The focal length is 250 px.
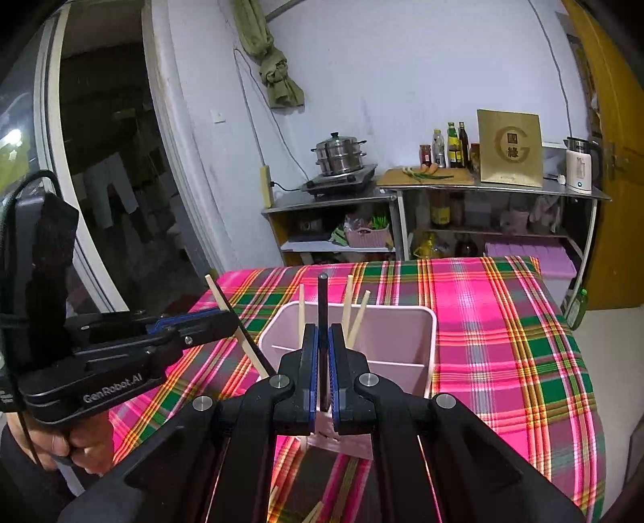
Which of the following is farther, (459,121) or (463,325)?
(459,121)

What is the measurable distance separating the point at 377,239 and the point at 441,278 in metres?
0.754

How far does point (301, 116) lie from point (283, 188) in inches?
20.51

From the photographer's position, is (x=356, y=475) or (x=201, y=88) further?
(x=201, y=88)

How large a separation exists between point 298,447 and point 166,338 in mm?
218

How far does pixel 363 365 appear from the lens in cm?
9.0

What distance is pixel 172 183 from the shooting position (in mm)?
2436

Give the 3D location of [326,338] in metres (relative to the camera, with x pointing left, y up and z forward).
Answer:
(-0.003, -0.032, 0.111)

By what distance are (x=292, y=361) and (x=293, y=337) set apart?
152 mm

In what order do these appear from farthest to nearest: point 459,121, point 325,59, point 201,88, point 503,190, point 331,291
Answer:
1. point 325,59
2. point 459,121
3. point 201,88
4. point 503,190
5. point 331,291

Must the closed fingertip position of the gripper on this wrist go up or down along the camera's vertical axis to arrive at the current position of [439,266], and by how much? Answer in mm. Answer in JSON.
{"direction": "up", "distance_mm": 43}

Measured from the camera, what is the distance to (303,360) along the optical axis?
92 millimetres

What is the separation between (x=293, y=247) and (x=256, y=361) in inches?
49.91

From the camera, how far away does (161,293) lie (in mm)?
2313

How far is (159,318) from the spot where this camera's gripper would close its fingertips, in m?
0.114

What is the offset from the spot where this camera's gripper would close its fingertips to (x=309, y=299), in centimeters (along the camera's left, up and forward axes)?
(2.3, -2.2, 35.3)

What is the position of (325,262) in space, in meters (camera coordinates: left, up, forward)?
(-0.032, 0.044, 1.572)

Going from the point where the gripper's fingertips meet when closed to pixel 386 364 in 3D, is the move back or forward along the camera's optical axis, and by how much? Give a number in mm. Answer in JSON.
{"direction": "forward", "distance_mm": 50}

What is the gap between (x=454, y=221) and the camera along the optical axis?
48.51 inches

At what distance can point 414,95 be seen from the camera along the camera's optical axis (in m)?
1.053

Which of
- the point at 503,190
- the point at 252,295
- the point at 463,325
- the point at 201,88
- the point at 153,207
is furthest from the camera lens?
the point at 153,207

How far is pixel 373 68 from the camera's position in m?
1.050

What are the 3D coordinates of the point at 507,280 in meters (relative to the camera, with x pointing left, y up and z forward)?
(-0.351, -0.019, 0.368)

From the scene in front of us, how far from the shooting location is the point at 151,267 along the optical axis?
249.2 cm

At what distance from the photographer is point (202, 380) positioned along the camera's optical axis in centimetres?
35.2

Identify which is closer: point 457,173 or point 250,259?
point 457,173

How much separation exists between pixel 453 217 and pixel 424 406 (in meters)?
1.401
